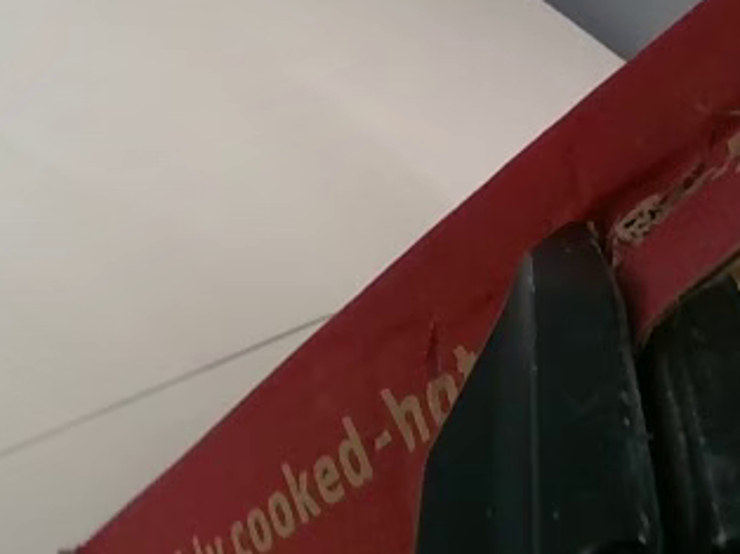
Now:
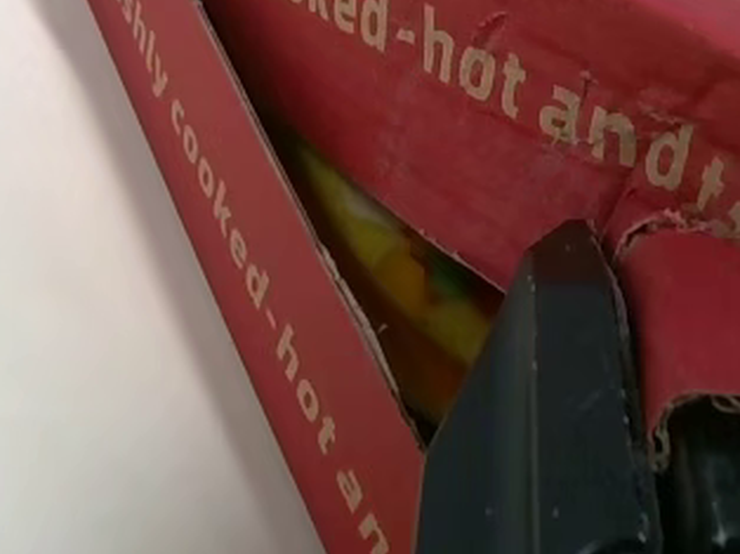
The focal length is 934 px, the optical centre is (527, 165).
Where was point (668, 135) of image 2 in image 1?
moved
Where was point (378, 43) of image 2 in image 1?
moved
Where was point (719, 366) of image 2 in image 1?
on the gripper
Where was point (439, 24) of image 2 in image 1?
moved
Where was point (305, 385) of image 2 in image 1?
out of view
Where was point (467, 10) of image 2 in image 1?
moved
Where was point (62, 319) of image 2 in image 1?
out of view
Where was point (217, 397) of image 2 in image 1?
out of view
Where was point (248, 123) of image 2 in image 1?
out of view
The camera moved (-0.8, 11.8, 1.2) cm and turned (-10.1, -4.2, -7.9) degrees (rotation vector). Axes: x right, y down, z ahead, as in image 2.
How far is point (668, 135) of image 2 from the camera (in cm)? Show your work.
Same point in image 1: it moved, so can't triangulate
Depth ≈ 9.3 cm
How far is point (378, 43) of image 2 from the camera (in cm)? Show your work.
Same point in image 1: it moved, so can't triangulate
Depth ≈ 12.7 cm
